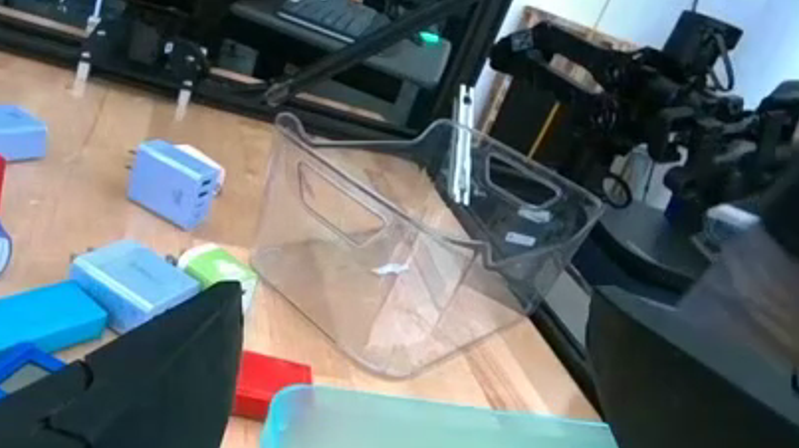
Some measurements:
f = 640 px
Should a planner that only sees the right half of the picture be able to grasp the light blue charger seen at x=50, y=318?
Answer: no
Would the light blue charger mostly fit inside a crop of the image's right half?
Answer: no
